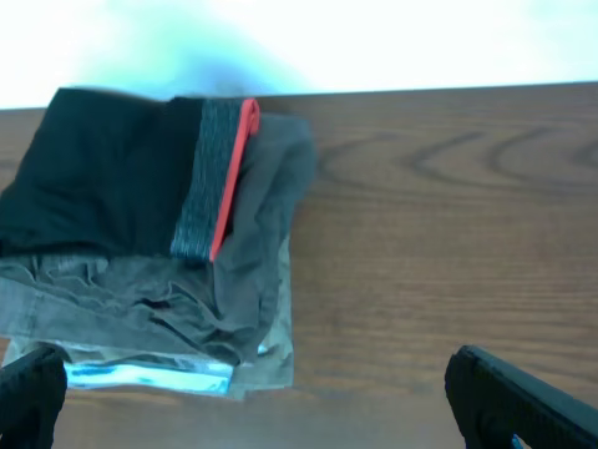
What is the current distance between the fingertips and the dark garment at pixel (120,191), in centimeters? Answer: 32.5 cm
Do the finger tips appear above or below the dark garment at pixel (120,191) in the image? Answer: below
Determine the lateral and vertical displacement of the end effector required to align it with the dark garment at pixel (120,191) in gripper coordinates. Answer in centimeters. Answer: left 13.1 cm / down 6.9 cm
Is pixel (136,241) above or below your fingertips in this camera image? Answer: above
